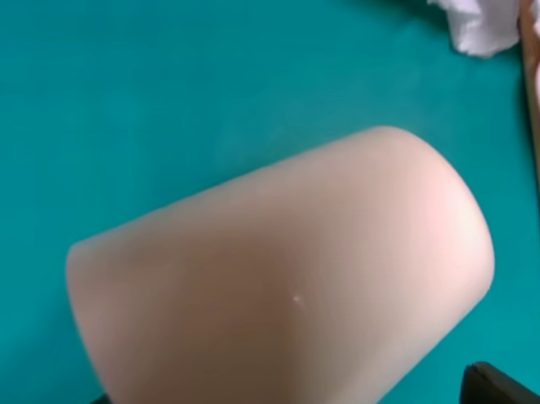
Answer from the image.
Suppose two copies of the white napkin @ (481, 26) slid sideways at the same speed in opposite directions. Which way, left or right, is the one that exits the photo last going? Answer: left
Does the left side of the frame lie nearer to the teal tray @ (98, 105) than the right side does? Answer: yes
